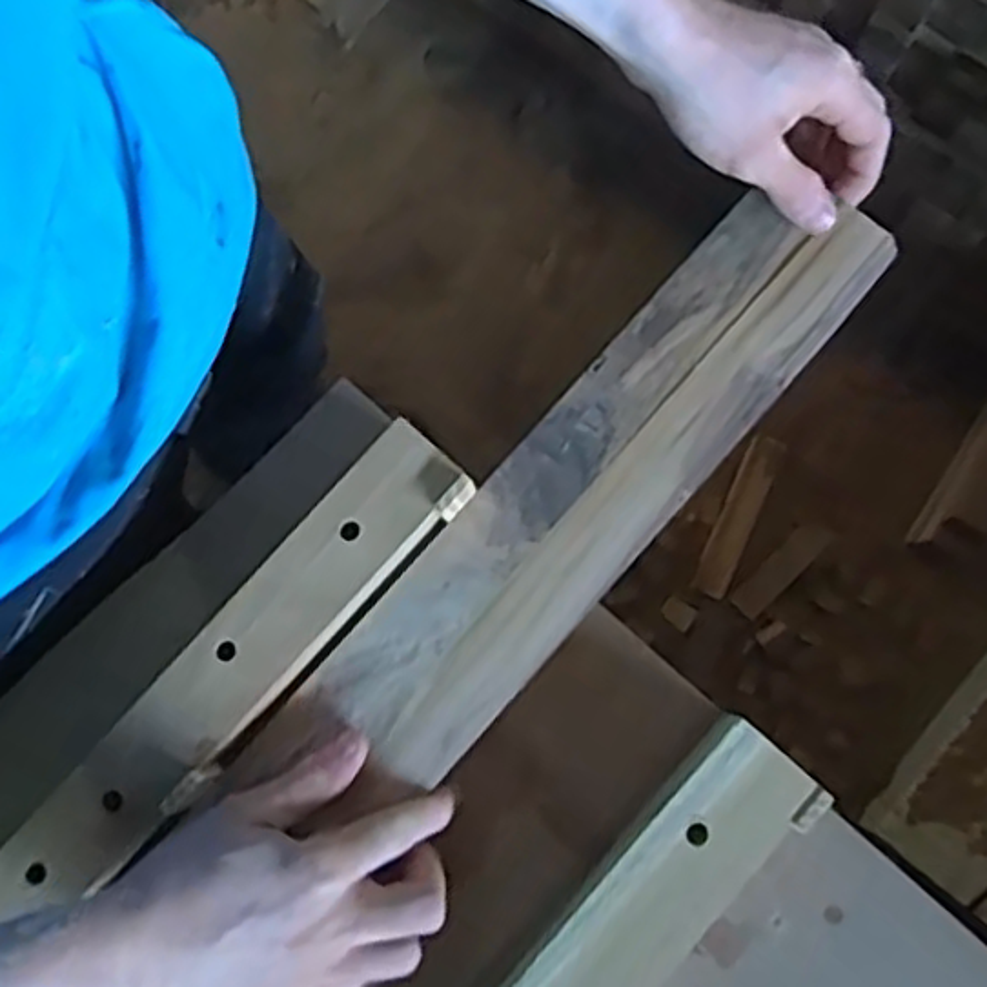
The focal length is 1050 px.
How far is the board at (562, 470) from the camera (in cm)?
49.7
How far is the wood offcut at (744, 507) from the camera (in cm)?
128.0
